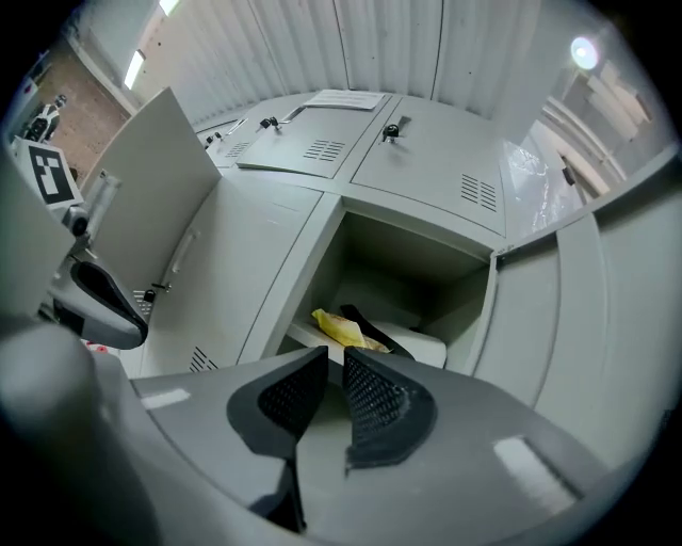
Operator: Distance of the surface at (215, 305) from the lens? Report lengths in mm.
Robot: 209
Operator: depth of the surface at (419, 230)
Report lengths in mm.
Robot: 218
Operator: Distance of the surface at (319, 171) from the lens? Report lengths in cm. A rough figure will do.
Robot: 25
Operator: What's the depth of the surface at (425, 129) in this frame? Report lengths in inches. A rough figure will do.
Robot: 10
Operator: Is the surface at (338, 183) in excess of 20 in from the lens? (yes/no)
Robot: no
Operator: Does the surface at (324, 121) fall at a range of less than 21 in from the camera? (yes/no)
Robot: yes
